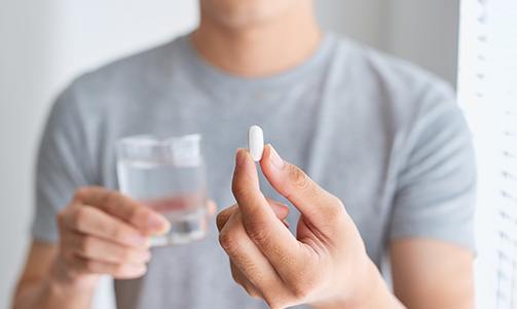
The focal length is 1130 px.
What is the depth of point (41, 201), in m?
1.07
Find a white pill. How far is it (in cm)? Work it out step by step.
Pixel: (256, 142)
Endpoints: (255, 126), (257, 161)
Apparent size = √((257 − 255)² + (161 − 126)²) = 35 px
Physical size ≈ 2.0 cm
Distance from the camera = focal length × physical size / apparent size = 1130 × 2.0 / 35 = 64.6 cm
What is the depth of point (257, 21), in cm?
96.7
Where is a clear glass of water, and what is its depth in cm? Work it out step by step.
Pixel: (167, 182)
Endpoints: (140, 136), (198, 238)
Apparent size = √((198 − 140)² + (238 − 136)²) = 117 px
Physical size ≈ 9.4 cm
Distance from the camera = focal length × physical size / apparent size = 1130 × 9.4 / 117 = 90.8 cm
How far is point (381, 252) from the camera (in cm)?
97.3
